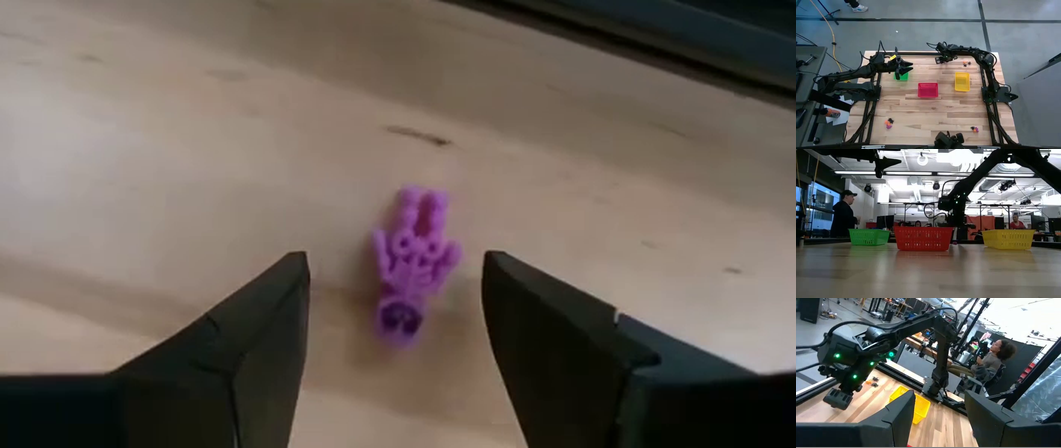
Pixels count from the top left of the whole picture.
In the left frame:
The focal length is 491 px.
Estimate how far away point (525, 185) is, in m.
0.112
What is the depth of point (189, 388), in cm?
4.8
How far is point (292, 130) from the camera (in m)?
0.111
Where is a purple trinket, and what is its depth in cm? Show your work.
Pixel: (408, 265)
Endpoints: (412, 186), (421, 325)
Size in the image = √((421 - 412)² + (325 - 186)²) = 139 px
True size ≈ 3.3 cm
Depth = focal length · true size / size in the image = 491 · 3.3 / 139 = 11.7 cm
